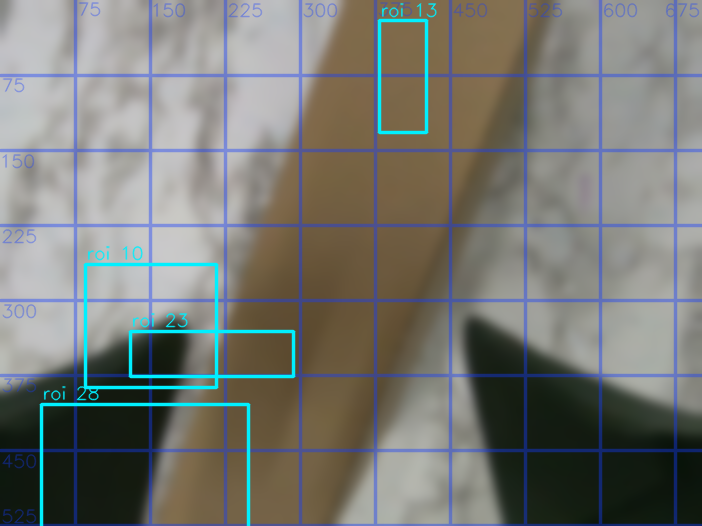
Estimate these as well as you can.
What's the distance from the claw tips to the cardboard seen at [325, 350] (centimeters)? 1.1
